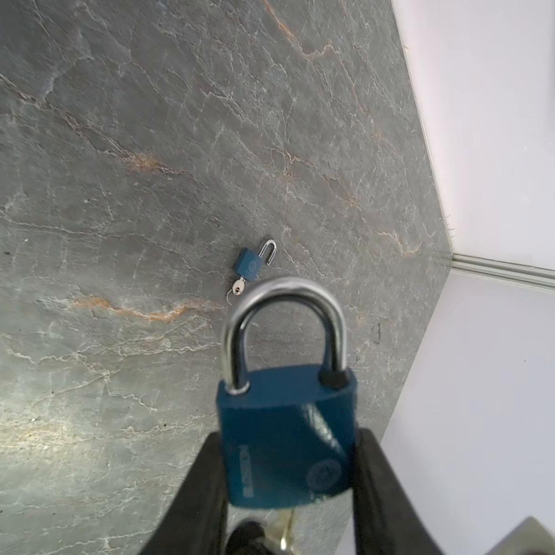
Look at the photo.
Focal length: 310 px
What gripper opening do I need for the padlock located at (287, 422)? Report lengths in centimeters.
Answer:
That'd be about 3.6 centimeters.
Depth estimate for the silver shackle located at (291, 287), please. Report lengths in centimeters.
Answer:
Close to 7.7 centimeters.
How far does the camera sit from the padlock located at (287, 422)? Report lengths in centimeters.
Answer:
Roughly 7.8 centimeters.
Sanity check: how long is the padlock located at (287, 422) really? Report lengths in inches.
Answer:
2.3 inches or so.
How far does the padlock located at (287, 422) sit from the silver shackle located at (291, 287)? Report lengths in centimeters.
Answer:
They're about 3.2 centimeters apart.
